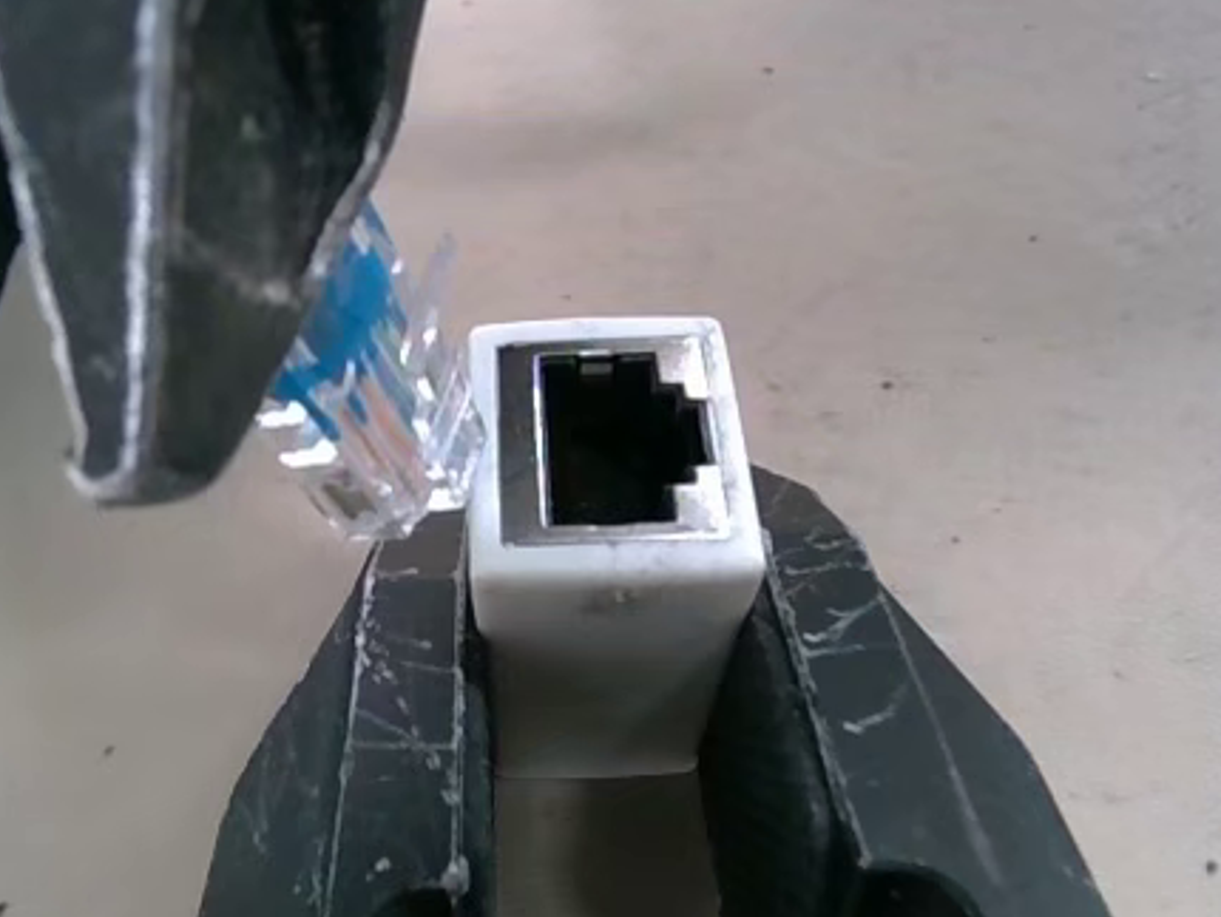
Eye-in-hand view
Estimate depth: the white coupler. A rough figure will do.

approximately 3 inches

